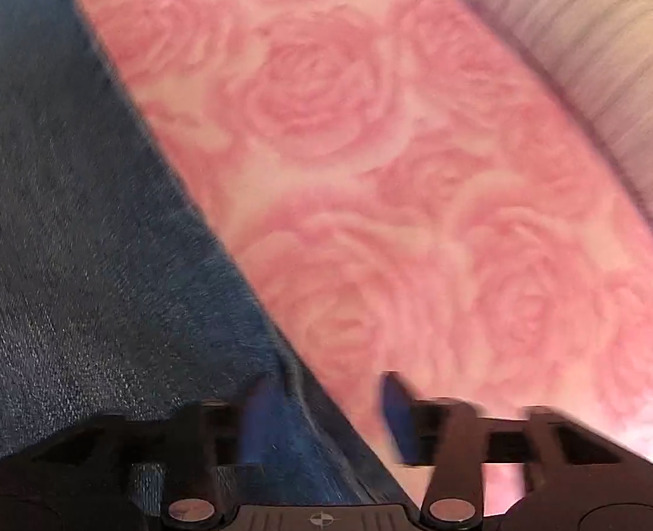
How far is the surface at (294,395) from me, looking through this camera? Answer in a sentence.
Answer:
Measured from the camera, the surface at (294,395) is 17.1 cm away.
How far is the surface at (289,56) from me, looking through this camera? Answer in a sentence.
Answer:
Measured from the camera, the surface at (289,56) is 24.5 cm away.
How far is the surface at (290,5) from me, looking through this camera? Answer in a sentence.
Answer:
Measured from the camera, the surface at (290,5) is 26.5 cm away.
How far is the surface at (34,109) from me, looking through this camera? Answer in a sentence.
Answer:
Measured from the camera, the surface at (34,109) is 17.3 cm away.
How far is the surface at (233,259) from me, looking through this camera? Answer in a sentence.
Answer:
Measured from the camera, the surface at (233,259) is 18.9 cm away.
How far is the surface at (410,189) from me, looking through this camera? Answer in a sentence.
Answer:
Measured from the camera, the surface at (410,189) is 23.5 cm away.
